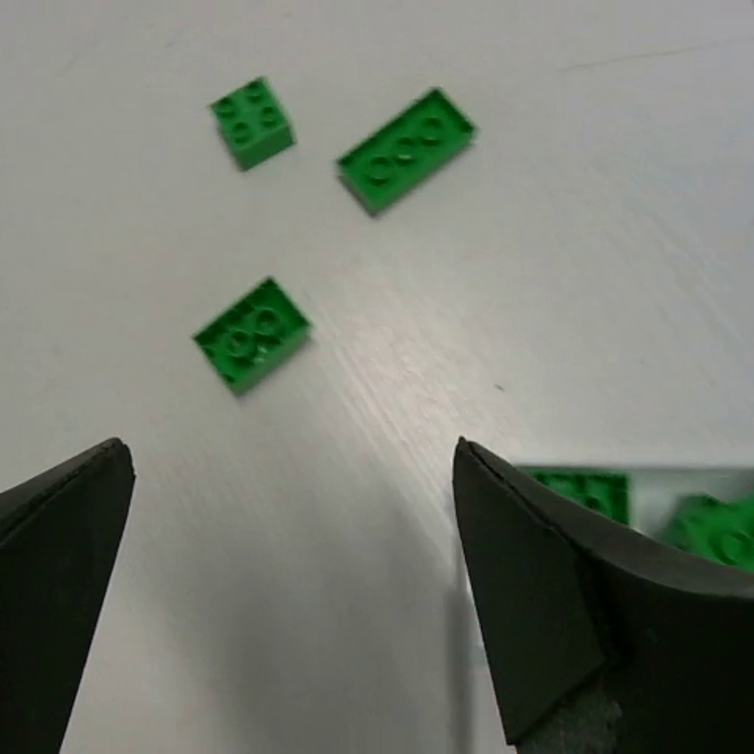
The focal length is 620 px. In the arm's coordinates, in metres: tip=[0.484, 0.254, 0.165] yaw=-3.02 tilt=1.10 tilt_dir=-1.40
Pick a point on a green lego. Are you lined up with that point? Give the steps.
Green lego: pixel (256, 129)
Going straight down, the gripper lands at: (333, 485)
Error right in the picture ≈ -0.037 m
Error up in the picture ≈ 0.173 m
Picture right, in the arm's axes = (cos(yaw), sin(yaw)) = (cos(-3.02), sin(-3.02)) = (-0.993, -0.121)
Picture up, in the arm's axes = (-sin(yaw), cos(yaw)) = (0.121, -0.993)
Move = error right × picture right + error up × picture up = -0.037 × (-0.993, -0.121) + 0.173 × (0.121, -0.993) = (0.058, -0.167) m
Goal = tip + move = (0.484, 0.254) + (0.058, -0.167) = (0.542, 0.087) m
Distance to move = √(0.058² + (-0.167)²) = 0.177 m
Lined up (within 0.02 m)? 0.177 ≥ 0.02, so no
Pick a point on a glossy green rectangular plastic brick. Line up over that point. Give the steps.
Glossy green rectangular plastic brick: pixel (431, 132)
Going straight down, the gripper lands at: (333, 485)
Error right in the picture ≈ 0.048 m
Error up in the picture ≈ 0.173 m
Picture right, in the arm's axes = (cos(yaw), sin(yaw)) = (cos(-3.02), sin(-3.02)) = (-0.993, -0.121)
Picture up, in the arm's axes = (-sin(yaw), cos(yaw)) = (0.121, -0.993)
Move = error right × picture right + error up × picture up = 0.048 × (-0.993, -0.121) + 0.173 × (0.121, -0.993) = (-0.027, -0.178) m
Goal = tip + move = (0.484, 0.254) + (-0.027, -0.178) = (0.457, 0.076) m
Distance to move = √((-0.027)² + (-0.178)²) = 0.180 m
Lined up already (within 0.02 m)? 0.180 ≥ 0.02, so no
